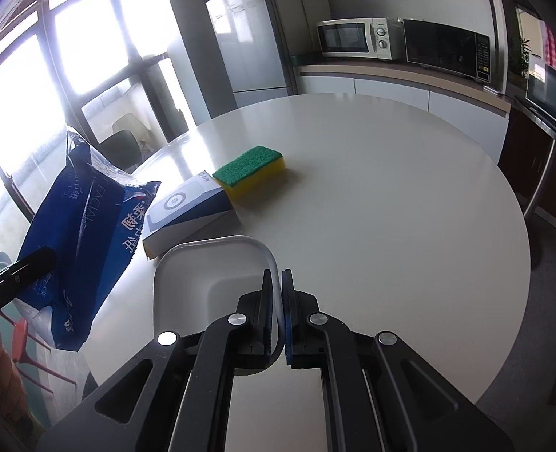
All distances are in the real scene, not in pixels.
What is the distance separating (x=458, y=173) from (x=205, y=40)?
1699 mm

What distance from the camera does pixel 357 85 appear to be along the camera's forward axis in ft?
3.002

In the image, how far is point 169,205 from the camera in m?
0.252

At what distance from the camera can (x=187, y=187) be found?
0.272m

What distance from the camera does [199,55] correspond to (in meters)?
1.187

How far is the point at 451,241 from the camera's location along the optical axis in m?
0.173

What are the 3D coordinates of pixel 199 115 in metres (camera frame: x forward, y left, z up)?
(1.658, 0.662, 0.933)

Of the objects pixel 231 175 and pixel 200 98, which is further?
pixel 200 98

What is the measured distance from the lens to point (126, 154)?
3.766 ft

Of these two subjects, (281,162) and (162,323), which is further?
(281,162)

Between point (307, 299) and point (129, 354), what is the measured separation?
0.196 meters

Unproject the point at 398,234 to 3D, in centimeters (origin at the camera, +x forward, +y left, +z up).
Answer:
(19.6, -11.7, -0.9)

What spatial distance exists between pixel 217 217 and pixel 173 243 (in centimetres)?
6.3

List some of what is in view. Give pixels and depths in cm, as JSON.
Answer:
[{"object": "white bin", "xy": [205, 279], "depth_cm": 11.8}, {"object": "table", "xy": [386, 210], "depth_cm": 22.0}]

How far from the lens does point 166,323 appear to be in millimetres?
117

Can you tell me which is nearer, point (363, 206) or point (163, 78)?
point (363, 206)

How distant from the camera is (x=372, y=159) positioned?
0.950 feet

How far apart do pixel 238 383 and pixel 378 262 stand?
0.500 feet
